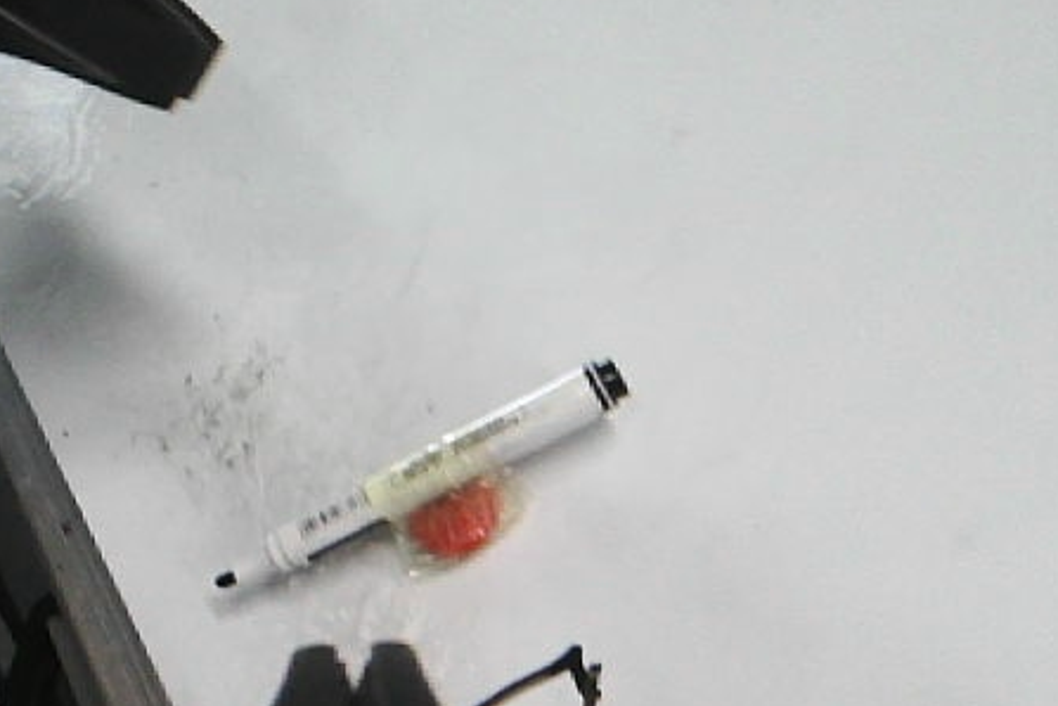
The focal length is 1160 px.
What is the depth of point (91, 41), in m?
0.304
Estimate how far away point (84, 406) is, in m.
0.444
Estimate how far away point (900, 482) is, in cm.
29.9
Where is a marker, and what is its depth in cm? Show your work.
Position in the image: (571, 401)
Opposite edges: (213, 582), (621, 377)
Size in pixels = √((621 - 213)² + (582 - 377)²) = 457 px
Physical size ≈ 13.9 cm
Depth = focal length × physical size / size in pixels = 1160 × 13.9 / 457 = 35.3 cm
